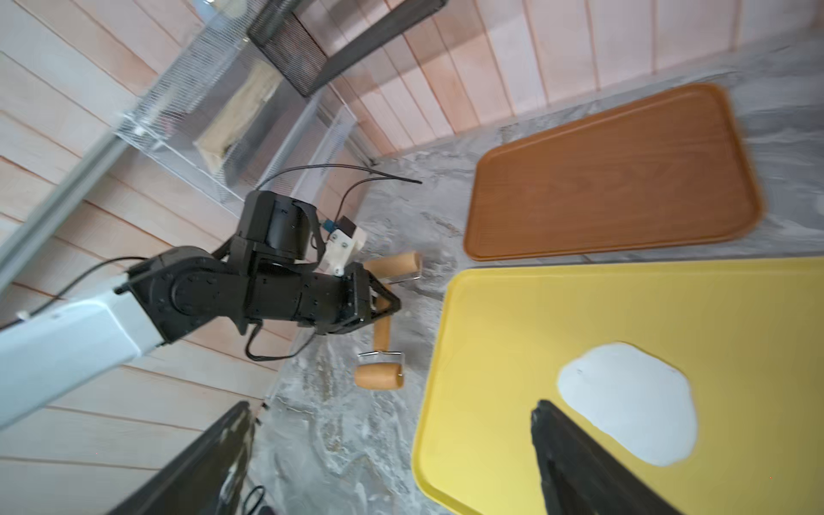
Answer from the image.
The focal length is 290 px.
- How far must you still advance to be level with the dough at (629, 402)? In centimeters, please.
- 12.3cm
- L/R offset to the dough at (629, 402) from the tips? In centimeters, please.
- Right: 21.8cm
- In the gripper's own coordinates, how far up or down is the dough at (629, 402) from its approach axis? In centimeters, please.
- Down: 14.9cm
